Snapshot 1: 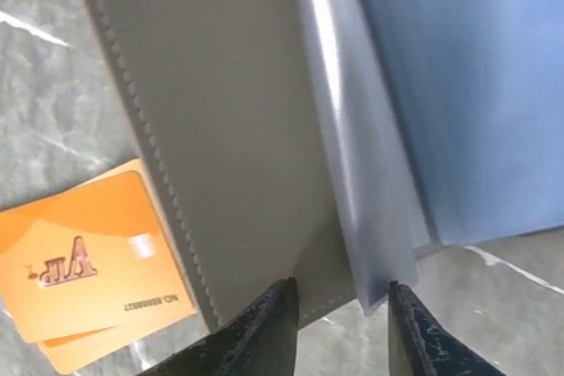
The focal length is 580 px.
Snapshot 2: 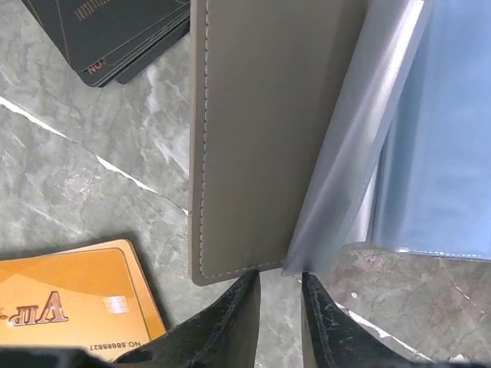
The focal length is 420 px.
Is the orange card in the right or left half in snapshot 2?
left
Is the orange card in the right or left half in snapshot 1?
left
